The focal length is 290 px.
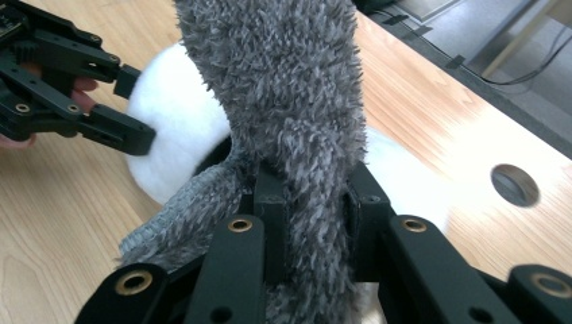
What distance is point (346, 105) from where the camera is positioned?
0.284ft

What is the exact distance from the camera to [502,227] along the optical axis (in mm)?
271

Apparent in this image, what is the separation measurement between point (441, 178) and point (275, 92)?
0.859 feet

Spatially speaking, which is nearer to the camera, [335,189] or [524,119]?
[335,189]

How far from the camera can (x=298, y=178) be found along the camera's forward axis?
82 mm

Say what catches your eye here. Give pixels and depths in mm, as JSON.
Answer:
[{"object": "fuzzy grey cloth", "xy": [283, 87], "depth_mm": 85}]

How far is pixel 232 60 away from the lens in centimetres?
8.8

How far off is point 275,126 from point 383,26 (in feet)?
5.402

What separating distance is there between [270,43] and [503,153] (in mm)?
338

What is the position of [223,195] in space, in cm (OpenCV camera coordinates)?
(-2.1, 1.1, 9.8)

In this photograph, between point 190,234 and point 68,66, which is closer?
point 190,234

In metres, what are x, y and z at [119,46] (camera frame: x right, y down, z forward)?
(-0.191, -0.132, 0.334)

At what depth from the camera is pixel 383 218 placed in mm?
75

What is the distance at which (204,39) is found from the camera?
0.088 m

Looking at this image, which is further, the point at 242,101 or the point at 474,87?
the point at 474,87

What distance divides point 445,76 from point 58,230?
0.439m

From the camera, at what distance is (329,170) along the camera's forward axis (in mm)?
82

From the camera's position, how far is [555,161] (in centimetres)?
32.0
